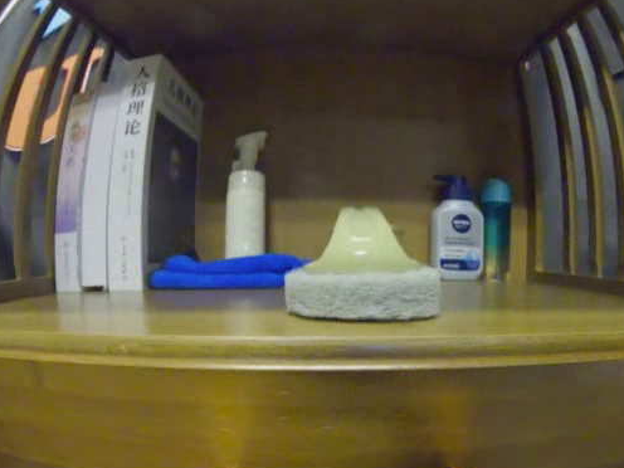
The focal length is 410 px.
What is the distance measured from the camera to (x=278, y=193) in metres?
0.504

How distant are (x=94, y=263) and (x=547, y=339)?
0.362m

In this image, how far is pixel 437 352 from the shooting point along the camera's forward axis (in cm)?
12.9

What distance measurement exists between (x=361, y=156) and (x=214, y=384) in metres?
0.427

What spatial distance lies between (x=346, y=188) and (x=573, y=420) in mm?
414

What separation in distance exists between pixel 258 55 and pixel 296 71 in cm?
6.4

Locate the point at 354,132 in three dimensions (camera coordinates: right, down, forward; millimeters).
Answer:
(51, -153, 511)

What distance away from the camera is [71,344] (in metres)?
0.137

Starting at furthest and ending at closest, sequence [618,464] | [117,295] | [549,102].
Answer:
[549,102]
[117,295]
[618,464]

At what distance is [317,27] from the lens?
0.470 meters

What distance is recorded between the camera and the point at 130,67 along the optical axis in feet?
1.196

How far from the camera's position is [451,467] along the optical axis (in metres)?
0.120

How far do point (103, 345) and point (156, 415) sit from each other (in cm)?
3.7

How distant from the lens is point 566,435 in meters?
0.118

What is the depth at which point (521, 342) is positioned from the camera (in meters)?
0.128

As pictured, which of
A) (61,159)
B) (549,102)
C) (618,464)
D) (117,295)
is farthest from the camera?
(549,102)

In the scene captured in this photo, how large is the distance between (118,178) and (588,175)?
18.21 inches

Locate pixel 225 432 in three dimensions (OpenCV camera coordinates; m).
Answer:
(-0.033, 0.079, 0.125)

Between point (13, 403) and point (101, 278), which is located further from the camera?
point (101, 278)

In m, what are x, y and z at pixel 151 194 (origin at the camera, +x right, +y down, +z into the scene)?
(-0.153, -0.050, 0.369)

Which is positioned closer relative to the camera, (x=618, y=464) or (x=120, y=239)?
(x=618, y=464)

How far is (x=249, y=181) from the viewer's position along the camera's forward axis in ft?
1.508

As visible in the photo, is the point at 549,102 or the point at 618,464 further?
the point at 549,102
